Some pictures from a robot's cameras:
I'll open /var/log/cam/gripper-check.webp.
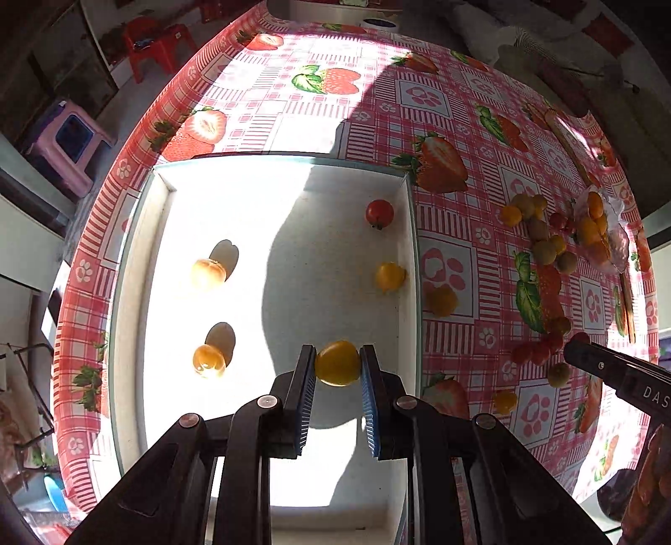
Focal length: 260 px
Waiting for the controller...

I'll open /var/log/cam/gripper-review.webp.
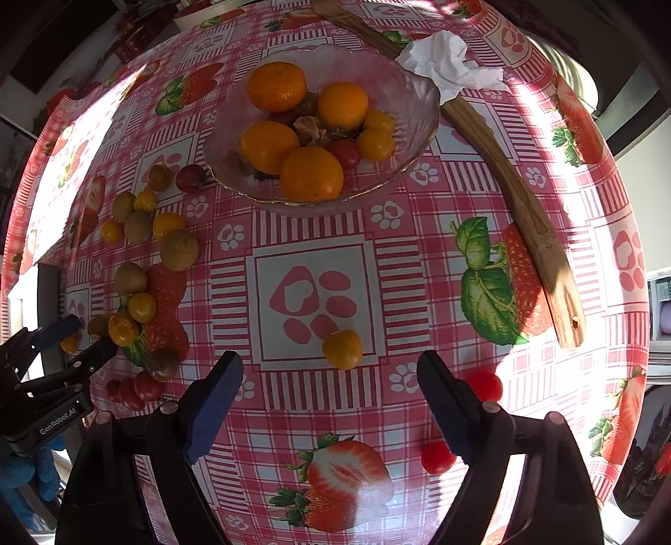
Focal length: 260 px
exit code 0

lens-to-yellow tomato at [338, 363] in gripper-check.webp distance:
11 cm.
